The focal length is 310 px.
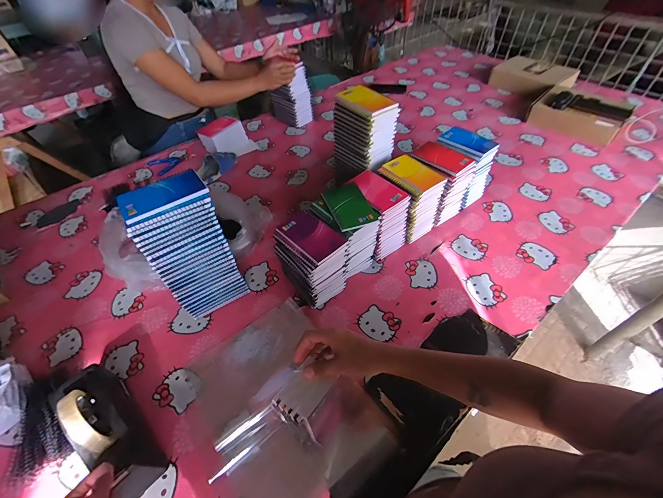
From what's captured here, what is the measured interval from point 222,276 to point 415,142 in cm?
84.8

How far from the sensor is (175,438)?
0.531 m

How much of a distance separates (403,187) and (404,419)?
0.468m

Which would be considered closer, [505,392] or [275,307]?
[505,392]

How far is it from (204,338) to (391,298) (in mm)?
412

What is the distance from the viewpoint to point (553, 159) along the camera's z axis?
3.464ft

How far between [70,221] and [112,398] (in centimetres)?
67.6

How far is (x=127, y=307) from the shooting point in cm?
71.2

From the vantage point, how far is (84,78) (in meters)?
1.798

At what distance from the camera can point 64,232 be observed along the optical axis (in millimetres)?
895

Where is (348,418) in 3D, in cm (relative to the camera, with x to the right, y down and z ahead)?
(3.0, 29.9, 54.5)

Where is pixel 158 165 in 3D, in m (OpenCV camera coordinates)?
(-0.607, -0.293, 1.084)

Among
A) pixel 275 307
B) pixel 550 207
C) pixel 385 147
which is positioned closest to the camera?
pixel 275 307

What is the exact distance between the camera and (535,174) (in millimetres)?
998

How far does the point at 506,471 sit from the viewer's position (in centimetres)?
24.5

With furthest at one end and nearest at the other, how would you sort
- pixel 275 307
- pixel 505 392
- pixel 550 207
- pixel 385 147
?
pixel 550 207, pixel 385 147, pixel 275 307, pixel 505 392

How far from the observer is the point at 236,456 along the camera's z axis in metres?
0.508

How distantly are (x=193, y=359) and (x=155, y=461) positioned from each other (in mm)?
175

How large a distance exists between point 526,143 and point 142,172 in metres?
1.371

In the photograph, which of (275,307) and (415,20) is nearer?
(275,307)

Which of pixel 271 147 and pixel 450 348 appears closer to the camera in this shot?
pixel 450 348

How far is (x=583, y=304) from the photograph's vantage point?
1746mm

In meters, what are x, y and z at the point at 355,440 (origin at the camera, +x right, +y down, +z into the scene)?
(0.041, 0.323, 0.521)
